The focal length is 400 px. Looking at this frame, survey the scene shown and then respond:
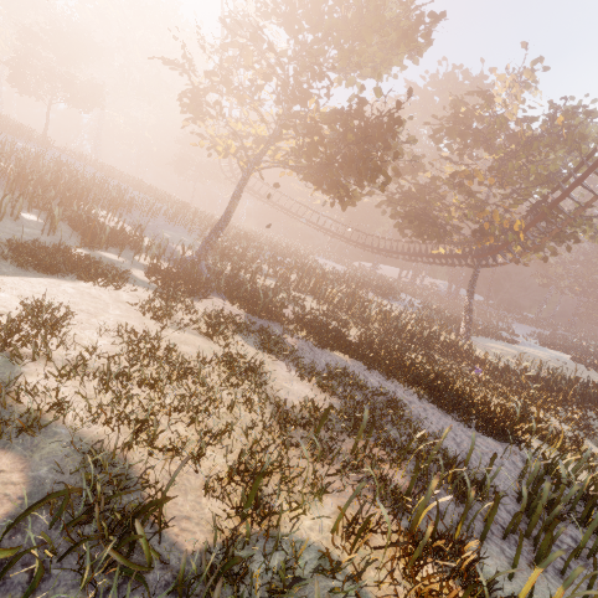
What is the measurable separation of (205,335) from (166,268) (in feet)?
17.9

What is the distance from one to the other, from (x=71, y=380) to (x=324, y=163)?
14.7m

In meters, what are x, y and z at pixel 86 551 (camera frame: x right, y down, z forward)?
(-1.96, 2.31, 3.55)

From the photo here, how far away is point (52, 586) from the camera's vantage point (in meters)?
3.17

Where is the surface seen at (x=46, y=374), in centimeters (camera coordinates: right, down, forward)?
(-403, 120, 602)

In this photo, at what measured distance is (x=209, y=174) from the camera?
162 ft

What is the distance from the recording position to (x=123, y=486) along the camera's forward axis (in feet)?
15.2

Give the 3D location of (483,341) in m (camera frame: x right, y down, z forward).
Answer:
(17.42, 4.04, 39.93)

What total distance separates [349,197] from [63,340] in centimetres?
1512

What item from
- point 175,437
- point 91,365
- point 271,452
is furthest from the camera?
point 91,365

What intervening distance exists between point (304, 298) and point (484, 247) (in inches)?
673

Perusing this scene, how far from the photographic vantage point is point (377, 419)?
379 inches

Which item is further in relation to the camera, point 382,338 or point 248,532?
point 382,338

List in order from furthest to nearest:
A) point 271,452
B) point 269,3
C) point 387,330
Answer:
point 387,330 > point 269,3 > point 271,452

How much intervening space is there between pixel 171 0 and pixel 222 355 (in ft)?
274

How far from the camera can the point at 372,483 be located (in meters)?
6.56

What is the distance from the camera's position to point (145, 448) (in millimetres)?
5355

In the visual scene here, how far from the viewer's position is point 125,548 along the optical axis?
3.90 metres

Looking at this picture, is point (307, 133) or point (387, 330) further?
point (387, 330)

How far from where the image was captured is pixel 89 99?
38.0 metres

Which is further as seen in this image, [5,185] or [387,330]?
[387,330]

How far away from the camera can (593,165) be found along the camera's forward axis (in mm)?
23724

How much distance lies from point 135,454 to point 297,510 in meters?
2.32
